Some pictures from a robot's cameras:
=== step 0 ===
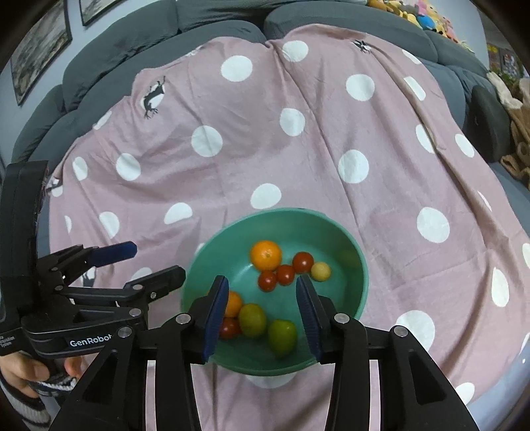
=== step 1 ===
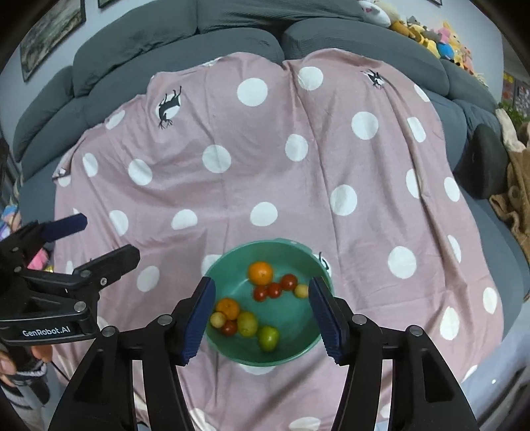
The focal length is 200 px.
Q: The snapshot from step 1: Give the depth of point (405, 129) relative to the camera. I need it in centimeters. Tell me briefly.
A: Somewhere near 36.5 cm.
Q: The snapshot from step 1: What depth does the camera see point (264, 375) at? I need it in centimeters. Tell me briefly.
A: Close to 25.9 cm.
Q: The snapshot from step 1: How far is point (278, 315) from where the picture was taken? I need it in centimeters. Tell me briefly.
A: Depth: 33.1 cm.
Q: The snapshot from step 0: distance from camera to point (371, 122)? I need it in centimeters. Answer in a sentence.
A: Point (371, 122) sits about 33.5 cm away.
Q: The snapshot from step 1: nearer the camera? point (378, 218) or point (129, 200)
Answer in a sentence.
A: That would be point (378, 218).
